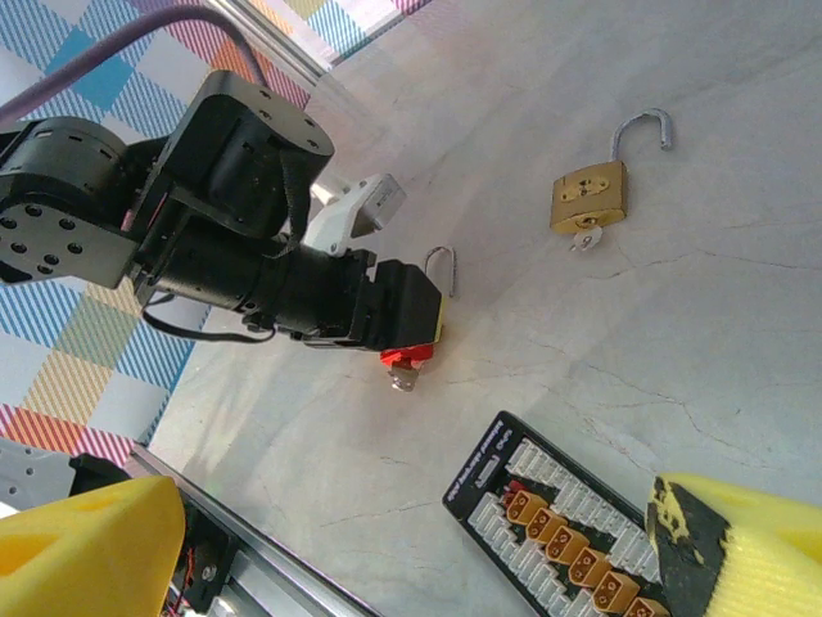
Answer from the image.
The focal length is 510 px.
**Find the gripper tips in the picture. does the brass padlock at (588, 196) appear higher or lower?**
The brass padlock at (588, 196) is higher in the picture.

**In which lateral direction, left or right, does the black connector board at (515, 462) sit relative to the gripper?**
Looks like right.

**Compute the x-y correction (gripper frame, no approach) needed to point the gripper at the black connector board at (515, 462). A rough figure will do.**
Go 6 centimeters right and 12 centimeters down.

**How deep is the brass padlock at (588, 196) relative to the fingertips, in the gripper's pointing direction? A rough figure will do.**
26 centimeters forward.

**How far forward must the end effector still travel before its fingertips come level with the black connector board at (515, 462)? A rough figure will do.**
Estimated 14 centimeters.

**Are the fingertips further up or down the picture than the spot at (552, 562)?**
In the picture, the fingertips appear further up.

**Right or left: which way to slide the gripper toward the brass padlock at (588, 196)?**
It's right for the brass padlock at (588, 196).

